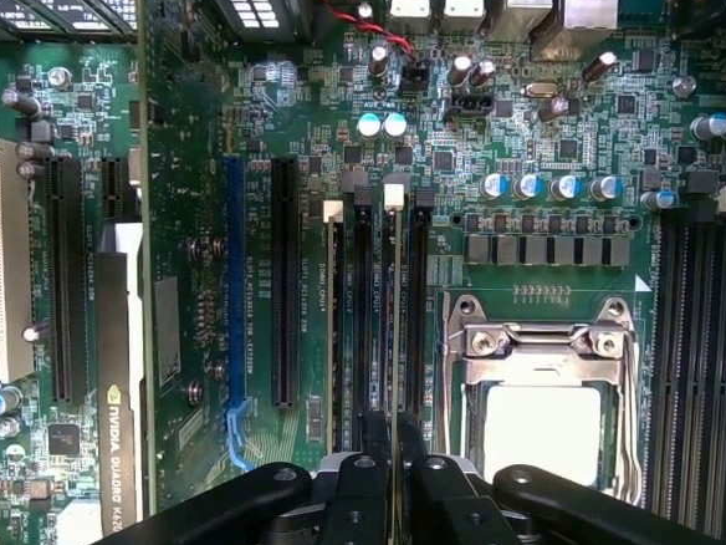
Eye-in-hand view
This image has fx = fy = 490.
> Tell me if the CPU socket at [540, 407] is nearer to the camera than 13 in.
Yes.
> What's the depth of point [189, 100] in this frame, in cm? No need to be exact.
13
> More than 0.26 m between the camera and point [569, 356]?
No.
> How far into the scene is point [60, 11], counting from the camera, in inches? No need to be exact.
7
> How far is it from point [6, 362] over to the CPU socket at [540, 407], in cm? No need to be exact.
19
